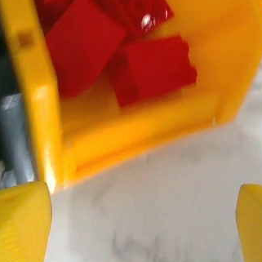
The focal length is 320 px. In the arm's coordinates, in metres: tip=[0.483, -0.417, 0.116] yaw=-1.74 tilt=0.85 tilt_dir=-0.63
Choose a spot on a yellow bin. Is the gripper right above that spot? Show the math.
Yellow bin: pixel (224, 5)
Spot straight below the gripper: (68, 186)
Gap right in the picture ≈ 0.061 m
Gap up in the picture ≈ 0.095 m
Picture right, in the arm's axes = (cos(yaw), sin(yaw)) = (cos(-1.74), sin(-1.74)) = (-0.168, -0.986)
Picture up, in the arm's axes = (-sin(yaw), cos(yaw)) = (0.986, -0.168)
Move = gap right × picture right + gap up × picture up = 0.061 × (-0.168, -0.986) + 0.095 × (0.986, -0.168) = (0.083, -0.076) m
Goal = tip + move = (0.483, -0.417) + (0.083, -0.076) = (0.566, -0.493) m
Distance to move = √(0.083² + (-0.076)²) = 0.113 m
Lined up (within 0.02 m)? 0.113 ≥ 0.02, so no
